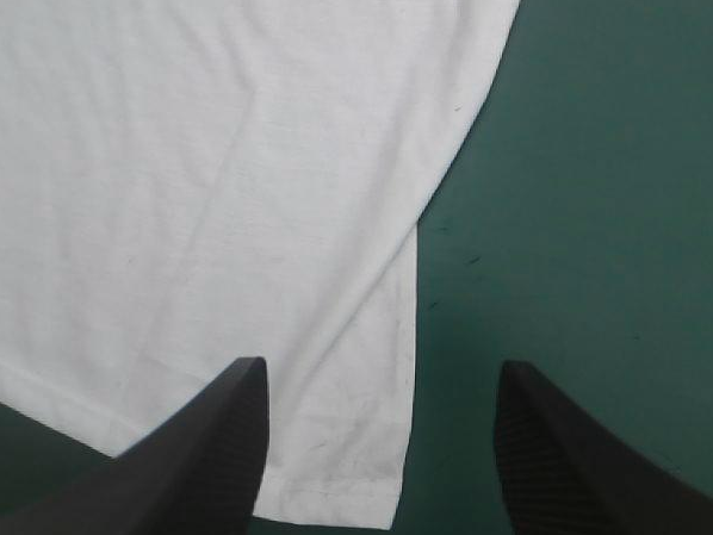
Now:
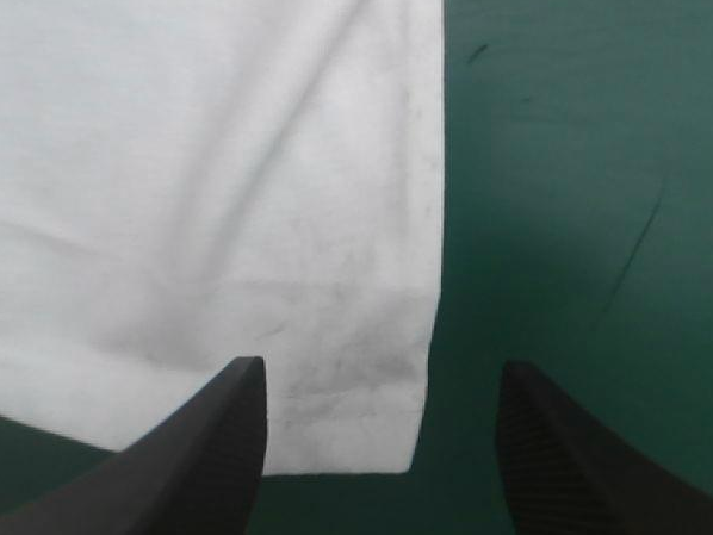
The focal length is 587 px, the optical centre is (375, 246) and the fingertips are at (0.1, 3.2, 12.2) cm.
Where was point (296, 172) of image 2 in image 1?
[341, 357]
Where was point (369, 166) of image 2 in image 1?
[378, 356]
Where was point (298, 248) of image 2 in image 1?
[338, 398]
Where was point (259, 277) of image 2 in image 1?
[316, 413]
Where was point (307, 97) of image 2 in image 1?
[350, 320]
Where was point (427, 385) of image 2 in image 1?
[402, 481]
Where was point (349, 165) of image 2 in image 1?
[368, 355]
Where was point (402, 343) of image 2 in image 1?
[390, 454]
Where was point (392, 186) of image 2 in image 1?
[389, 368]
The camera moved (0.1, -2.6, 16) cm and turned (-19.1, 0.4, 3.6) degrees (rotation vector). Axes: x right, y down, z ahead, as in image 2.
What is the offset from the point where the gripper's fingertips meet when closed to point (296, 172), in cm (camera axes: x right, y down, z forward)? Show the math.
Match in image 1: (341, 357)
Lens distortion: small
With the camera's turn undone = (341, 357) rotated by (19.1, -0.4, -3.6) degrees = (338, 162)
Parallax in x = 338 - 296 = 42 px
Pixels from centre = 338 - 375 = -37 px
Depth = (focal length · move right - pixels from centre · move ahead) / parallax = (587 · 0.1 - (-37) · 16) / 42 = (58.7 - (-592)) / 42 = 650.7 / 42 = 15.5 cm
Right of the camera = (x - centre x) · depth / focal length = (296 - 375) · 15.5 / 587 = -2.1 cm
Down from the camera = (y - centre y) · depth / focal length = (172 - 246) · 15.5 / 587 = -2.0 cm
Offset = (right, down, depth) - fingertips = (-2.1, -2.0, 15.5) - (0.1, 3.2, 12.2) = (-2.2, -5.2, 3.3) cm
Between the fingers? no
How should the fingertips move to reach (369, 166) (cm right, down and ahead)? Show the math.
Match in image 1: (378, 356)
Lens distortion: small
With the camera's turn undone = (378, 356) rotated by (19.1, -0.4, -3.6) degrees = (375, 158)
Parallax in y = 158 - 166 = -8 px, too small to triangulate
Depth by eye ≈ 15.5 cm
Right of the camera = (x - centre x) · depth / focal length = (369 - 375) · 15.5 / 587 = -0.2 cm
Down from the camera = (y - centre y) · depth / focal length = (166 - 246) · 15.5 / 587 = -2.1 cm
Offset = (right, down, depth) - fingertips = (-0.2, -2.1, 15.5) - (0.1, 3.2, 12.2) = (-0.3, -5.3, 3.3) cm
Between the fingers? no
